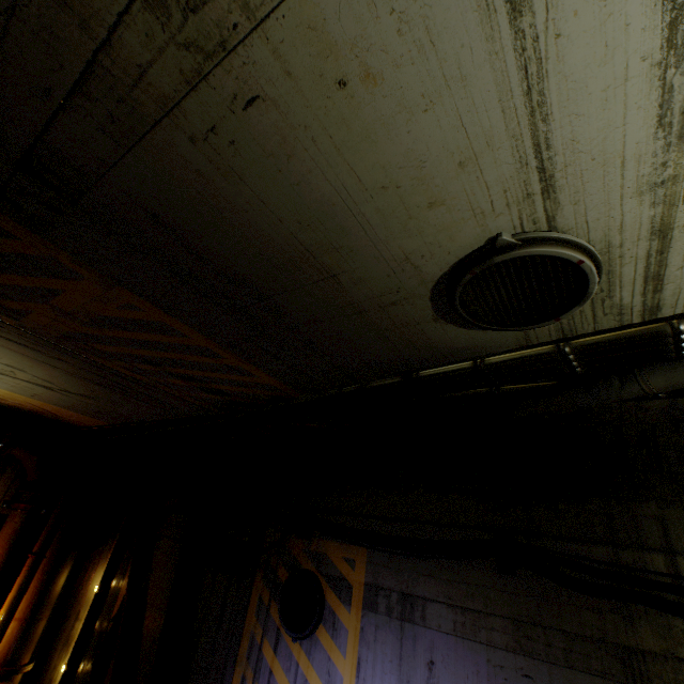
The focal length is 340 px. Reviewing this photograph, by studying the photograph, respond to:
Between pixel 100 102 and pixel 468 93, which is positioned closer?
pixel 468 93

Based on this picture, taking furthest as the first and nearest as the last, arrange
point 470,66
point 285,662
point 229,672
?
point 229,672 → point 285,662 → point 470,66

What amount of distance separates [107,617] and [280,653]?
15.9 feet

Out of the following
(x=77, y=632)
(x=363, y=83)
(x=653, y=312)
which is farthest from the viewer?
(x=77, y=632)

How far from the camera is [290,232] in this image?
2.01m

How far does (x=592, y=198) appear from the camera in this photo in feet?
5.14

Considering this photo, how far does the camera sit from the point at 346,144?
1.52 m

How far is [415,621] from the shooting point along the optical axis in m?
4.20

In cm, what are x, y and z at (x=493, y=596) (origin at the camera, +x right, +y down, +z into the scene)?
(173, 291, 390)

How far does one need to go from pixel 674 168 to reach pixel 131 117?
92.2 inches

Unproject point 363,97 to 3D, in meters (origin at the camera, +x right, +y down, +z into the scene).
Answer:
(0.09, -0.96, 1.35)

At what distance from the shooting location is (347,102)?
4.49 ft

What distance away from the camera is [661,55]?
1.12 meters

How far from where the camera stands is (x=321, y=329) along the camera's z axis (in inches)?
114

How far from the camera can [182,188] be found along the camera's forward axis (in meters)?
1.85

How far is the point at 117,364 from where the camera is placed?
4367mm

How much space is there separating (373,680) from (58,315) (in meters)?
5.45

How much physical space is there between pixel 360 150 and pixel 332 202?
0.32 meters

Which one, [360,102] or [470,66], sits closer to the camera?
[470,66]

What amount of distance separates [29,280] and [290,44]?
3019 mm

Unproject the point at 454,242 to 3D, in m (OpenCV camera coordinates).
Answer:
(0.63, -0.55, 1.90)

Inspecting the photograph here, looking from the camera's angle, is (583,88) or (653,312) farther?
(653,312)

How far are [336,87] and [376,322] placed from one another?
1622mm
